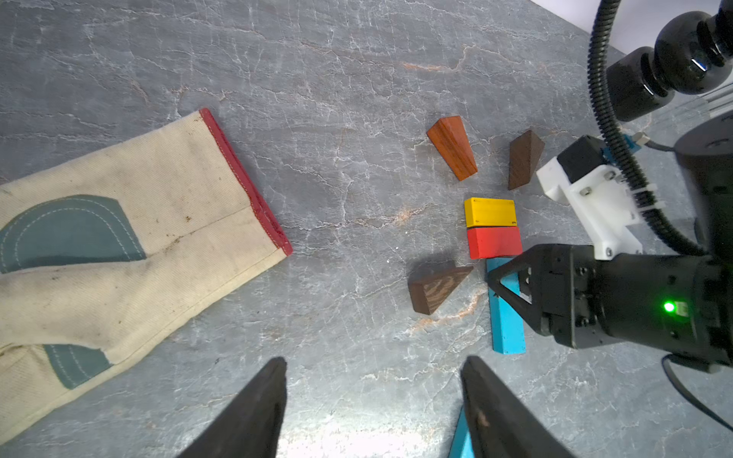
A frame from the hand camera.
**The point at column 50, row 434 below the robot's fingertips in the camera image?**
yes

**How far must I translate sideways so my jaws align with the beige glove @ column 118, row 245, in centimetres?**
left by 17.5 cm

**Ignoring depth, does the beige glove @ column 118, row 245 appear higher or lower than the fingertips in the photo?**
higher

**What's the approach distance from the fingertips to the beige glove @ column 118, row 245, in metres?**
0.092 m

